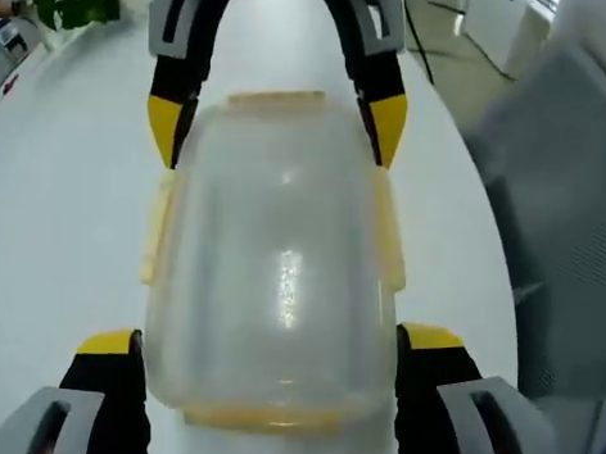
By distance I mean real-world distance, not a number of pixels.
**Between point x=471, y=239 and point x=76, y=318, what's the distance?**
approximately 338 mm

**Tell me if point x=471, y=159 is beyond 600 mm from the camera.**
no

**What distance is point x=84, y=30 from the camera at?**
approximately 439 mm

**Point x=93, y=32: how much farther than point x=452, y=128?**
approximately 161 mm

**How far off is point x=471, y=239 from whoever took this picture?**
approximately 199 mm

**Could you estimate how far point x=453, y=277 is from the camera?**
approximately 186 mm

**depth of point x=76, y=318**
approximately 159 mm

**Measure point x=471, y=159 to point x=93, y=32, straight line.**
approximately 857 mm

